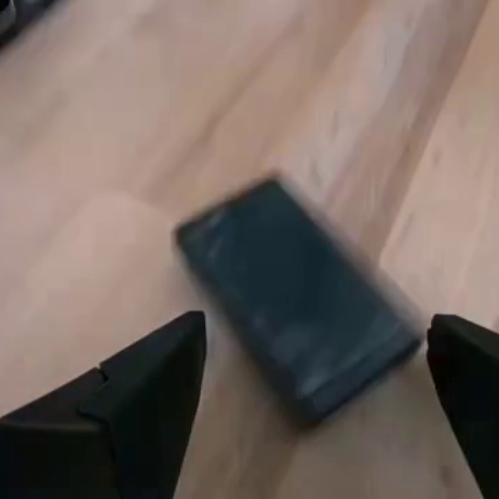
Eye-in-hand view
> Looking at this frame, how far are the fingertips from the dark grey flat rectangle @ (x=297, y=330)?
Looks like 12 mm.
